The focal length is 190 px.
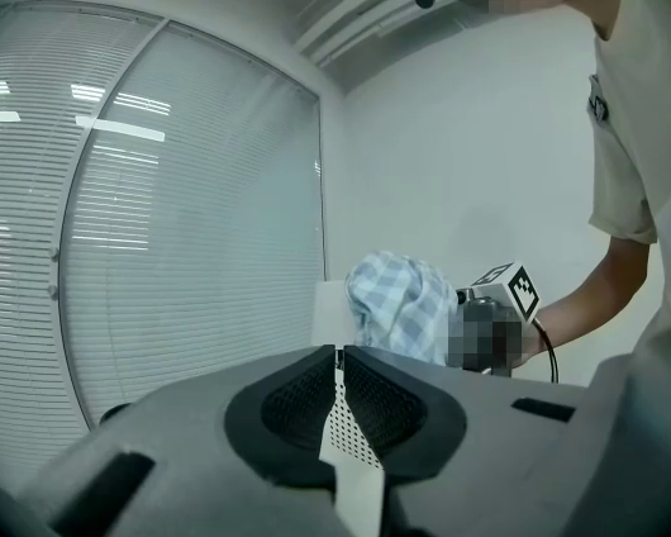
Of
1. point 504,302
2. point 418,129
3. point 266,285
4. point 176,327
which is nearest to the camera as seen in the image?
point 504,302

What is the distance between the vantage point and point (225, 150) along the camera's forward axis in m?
0.662

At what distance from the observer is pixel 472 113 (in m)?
0.720

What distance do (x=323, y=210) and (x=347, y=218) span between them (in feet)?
0.662

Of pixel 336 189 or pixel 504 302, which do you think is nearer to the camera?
pixel 504 302

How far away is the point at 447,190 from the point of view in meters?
0.856

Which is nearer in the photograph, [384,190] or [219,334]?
[219,334]

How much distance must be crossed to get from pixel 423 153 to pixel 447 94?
46.2cm

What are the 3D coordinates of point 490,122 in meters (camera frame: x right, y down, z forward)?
(0.832, -0.770, 0.670)

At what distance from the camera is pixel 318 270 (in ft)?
3.337

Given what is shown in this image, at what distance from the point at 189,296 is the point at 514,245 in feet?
4.424

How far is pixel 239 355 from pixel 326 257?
62.8 centimetres

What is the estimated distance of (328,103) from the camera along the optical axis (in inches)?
43.90

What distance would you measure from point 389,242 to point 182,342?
1.067m

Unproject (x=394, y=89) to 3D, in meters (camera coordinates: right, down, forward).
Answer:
(0.417, -1.279, 0.997)

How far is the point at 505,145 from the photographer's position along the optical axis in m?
0.644

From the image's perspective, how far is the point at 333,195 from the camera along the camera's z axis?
1104 millimetres

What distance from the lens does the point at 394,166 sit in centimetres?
103.3

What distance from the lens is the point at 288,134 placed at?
89.0 cm

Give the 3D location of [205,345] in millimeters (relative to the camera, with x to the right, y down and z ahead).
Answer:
(-473, 287, 607)

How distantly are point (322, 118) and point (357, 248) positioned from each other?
0.924 metres

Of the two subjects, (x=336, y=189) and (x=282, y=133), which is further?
(x=336, y=189)

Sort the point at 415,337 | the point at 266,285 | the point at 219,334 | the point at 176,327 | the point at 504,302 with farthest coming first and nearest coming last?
the point at 266,285 → the point at 219,334 → the point at 176,327 → the point at 504,302 → the point at 415,337
